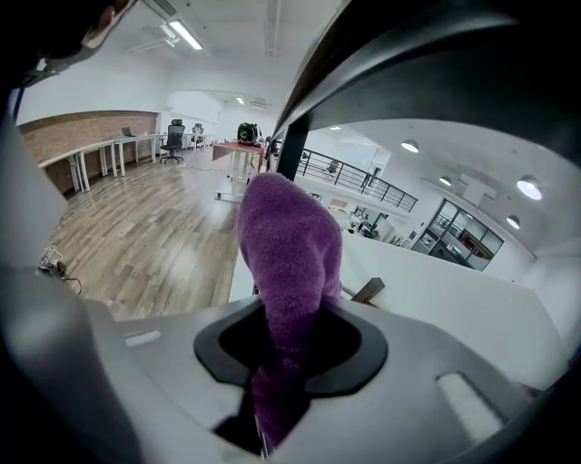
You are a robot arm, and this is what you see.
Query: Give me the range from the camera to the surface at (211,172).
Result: About 2.81 metres.
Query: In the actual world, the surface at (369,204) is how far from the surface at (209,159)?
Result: About 6.30 metres.
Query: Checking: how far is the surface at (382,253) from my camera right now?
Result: About 1.55 metres.
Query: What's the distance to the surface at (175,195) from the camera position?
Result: About 1.62 metres.
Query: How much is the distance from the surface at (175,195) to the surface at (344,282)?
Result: About 2.96 metres.
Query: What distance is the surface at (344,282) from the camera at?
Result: About 2.11 metres.
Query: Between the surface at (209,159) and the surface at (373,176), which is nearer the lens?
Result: The surface at (209,159).
